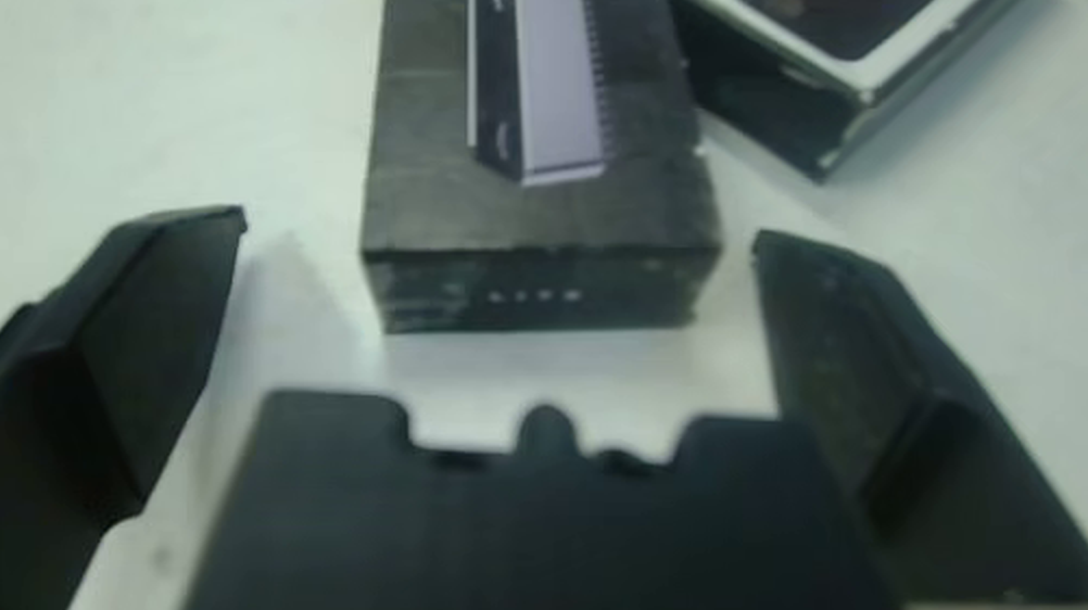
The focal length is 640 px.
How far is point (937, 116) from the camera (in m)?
0.141
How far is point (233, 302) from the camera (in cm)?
11.7
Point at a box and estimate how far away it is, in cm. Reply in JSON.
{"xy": [541, 189], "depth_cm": 9.8}
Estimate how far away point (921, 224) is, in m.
0.126
